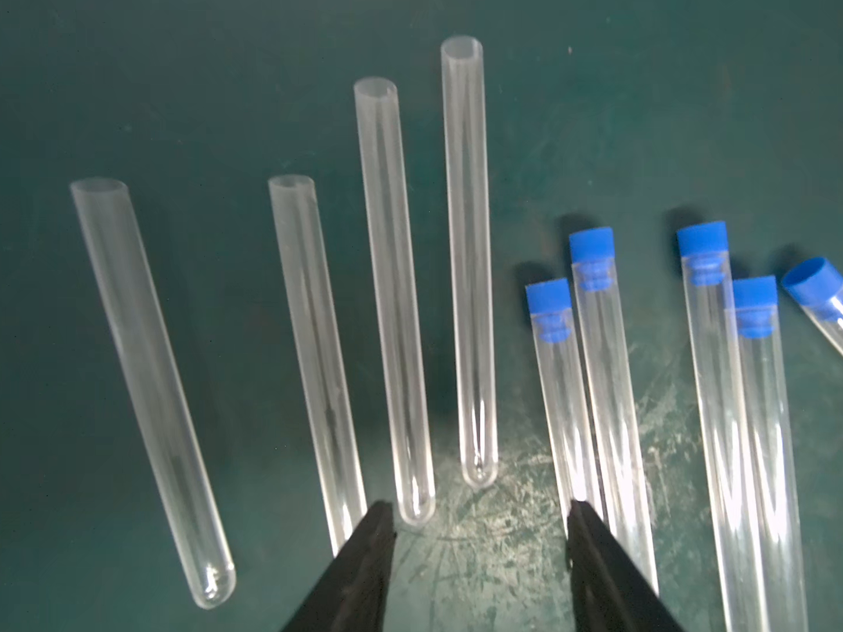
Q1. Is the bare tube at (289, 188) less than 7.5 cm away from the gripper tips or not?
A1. no

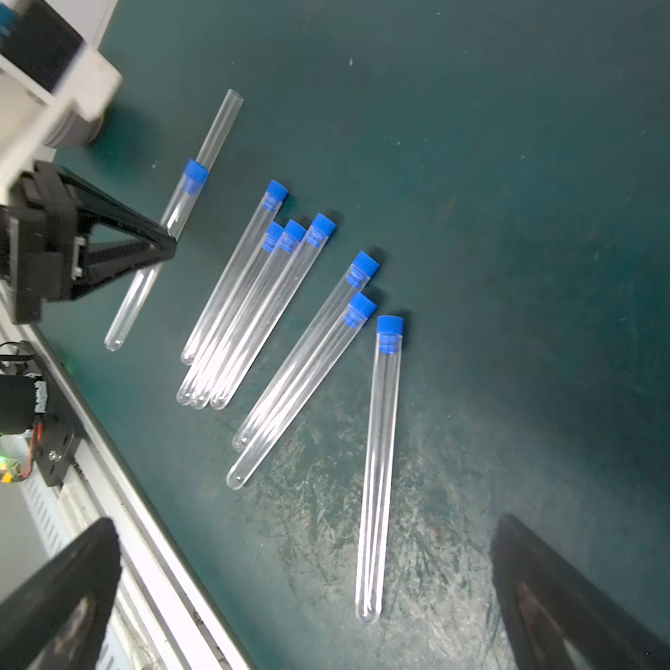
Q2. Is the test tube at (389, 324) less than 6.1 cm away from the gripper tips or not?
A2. no

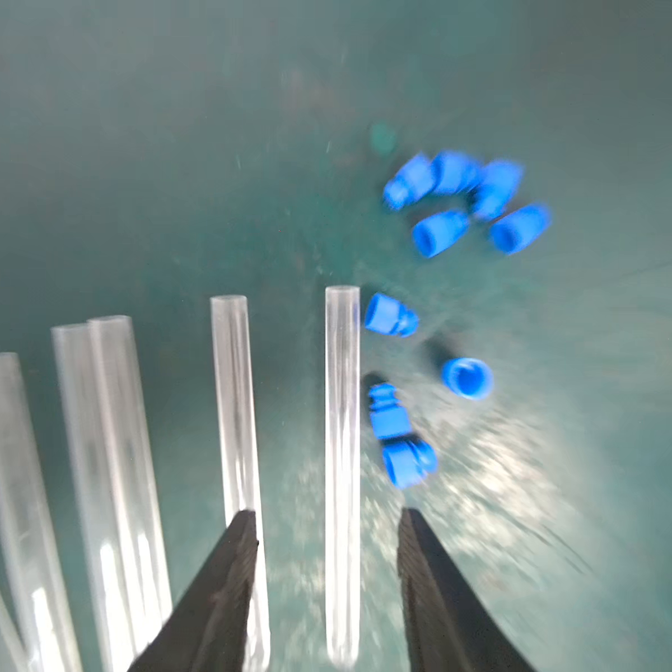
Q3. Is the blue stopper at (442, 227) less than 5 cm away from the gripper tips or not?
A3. no

